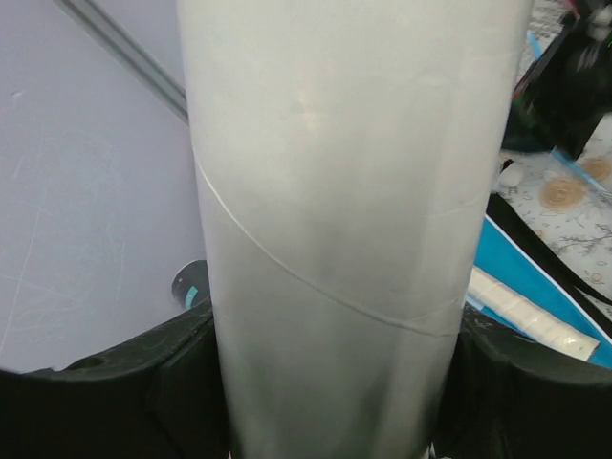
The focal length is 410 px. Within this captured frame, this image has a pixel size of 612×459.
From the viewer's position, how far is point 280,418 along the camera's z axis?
83 millimetres

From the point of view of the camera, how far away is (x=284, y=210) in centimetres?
6.4

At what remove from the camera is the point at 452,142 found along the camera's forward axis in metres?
0.060

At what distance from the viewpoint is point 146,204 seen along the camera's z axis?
0.582 metres

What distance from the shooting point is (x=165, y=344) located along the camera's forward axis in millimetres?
85

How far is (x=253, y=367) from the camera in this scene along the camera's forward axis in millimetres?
81

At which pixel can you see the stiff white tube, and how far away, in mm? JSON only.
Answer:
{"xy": [349, 191], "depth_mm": 61}

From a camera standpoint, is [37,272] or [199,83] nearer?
[199,83]

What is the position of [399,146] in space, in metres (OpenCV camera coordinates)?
(0.014, -0.012, 0.059)

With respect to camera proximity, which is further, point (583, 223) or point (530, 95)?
point (583, 223)

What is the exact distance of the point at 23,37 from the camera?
50.2 cm

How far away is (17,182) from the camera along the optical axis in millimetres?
435

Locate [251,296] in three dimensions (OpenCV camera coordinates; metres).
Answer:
(-0.009, 0.012, 0.074)

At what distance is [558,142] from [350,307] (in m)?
0.317

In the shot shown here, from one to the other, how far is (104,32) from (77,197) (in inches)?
10.77

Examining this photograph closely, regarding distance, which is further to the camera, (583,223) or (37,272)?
(37,272)

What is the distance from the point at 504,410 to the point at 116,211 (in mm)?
539

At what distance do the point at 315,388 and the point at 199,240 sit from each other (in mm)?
596
